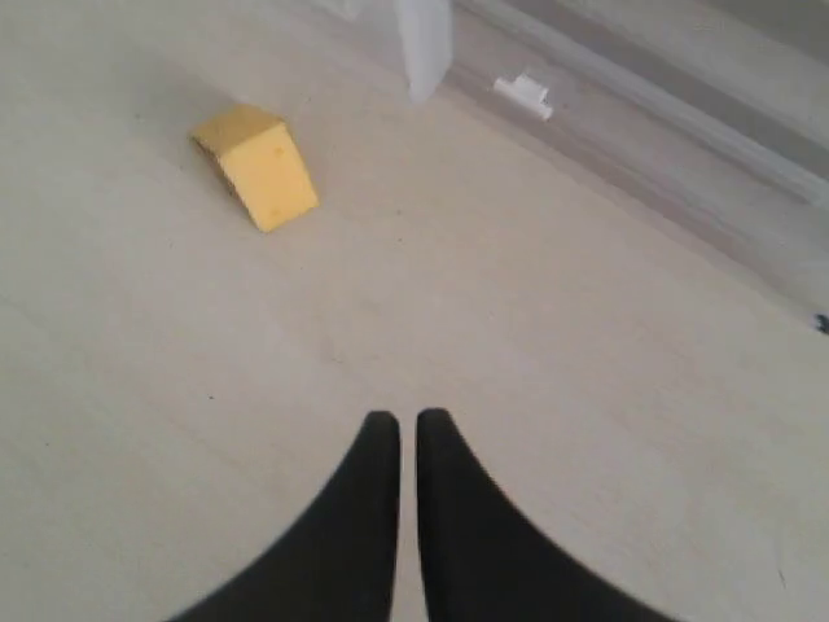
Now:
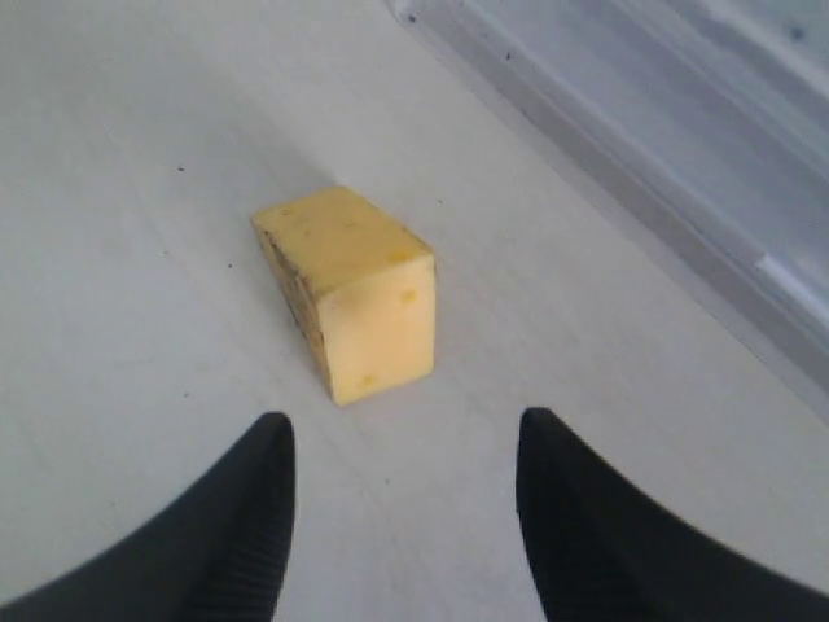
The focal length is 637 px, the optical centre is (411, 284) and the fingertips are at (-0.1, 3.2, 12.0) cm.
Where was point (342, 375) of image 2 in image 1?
[256, 210]
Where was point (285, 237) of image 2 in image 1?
[204, 137]
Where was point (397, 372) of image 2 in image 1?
[293, 205]
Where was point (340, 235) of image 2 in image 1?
[235, 127]
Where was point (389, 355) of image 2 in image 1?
[283, 194]
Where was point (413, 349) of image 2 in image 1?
[297, 188]
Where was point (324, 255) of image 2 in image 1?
[222, 137]
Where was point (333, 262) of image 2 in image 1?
[229, 140]
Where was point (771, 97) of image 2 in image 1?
out of view
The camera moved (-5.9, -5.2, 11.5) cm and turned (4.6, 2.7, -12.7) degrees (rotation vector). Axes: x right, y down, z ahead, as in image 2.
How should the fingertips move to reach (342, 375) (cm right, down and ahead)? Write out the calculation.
Same point in image 1: (256, 210)
Lens distortion: small
Corrected for the turn = (256, 210) rotated by (-4.6, -2.7, 12.7) degrees = (240, 225)
Parallax in y = 225 - 375 = -150 px
Pixels from centre = 225 - 284 = -59 px
Depth = (focal length * move down - pixels from centre * move ahead) / parallax = (637 * (-5.2) - (-59) * 11.5) / (-150) = (-3312.4 - (-678.5)) / (-150) = -2633.9 / (-150) = 17.6 cm
Right of the camera = (x - centre x) * depth / focal length = (342 - 411) * 17.6 / 637 = -1.9 cm
Down from the camera = (y - centre y) * depth / focal length = (375 - 284) * 17.6 / 637 = 2.5 cm
From the fingertips = (right, down, depth) - fingertips = (-1.9, 2.5, 17.6) - (-0.1, 3.2, 12.0) = (-1.8, -0.7, 5.6) cm
Between the fingers? no
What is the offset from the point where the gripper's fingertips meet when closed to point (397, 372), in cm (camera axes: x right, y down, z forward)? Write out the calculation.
Same point in image 1: (293, 205)
Lens distortion: small
Corrected for the turn = (293, 205) rotated by (-4.6, -2.7, 12.7) degrees = (278, 228)
Parallax in y = 228 - 372 = -144 px
Pixels from centre = 228 - 284 = -56 px
Depth = (focal length * move down - pixels from centre * move ahead) / parallax = (637 * (-5.2) - (-56) * 11.5) / (-144) = (-3312.4 - (-644)) / (-144) = -2668.4 / (-144) = 18.5 cm
Right of the camera = (x - centre x) * depth / focal length = (397 - 411) * 18.5 / 637 = -0.4 cm
Down from the camera = (y - centre y) * depth / focal length = (372 - 284) * 18.5 / 637 = 2.6 cm
From the fingertips = (right, down, depth) - fingertips = (-0.4, 2.6, 18.5) - (-0.1, 3.2, 12.0) = (-0.3, -0.6, 6.5) cm
Between the fingers? no
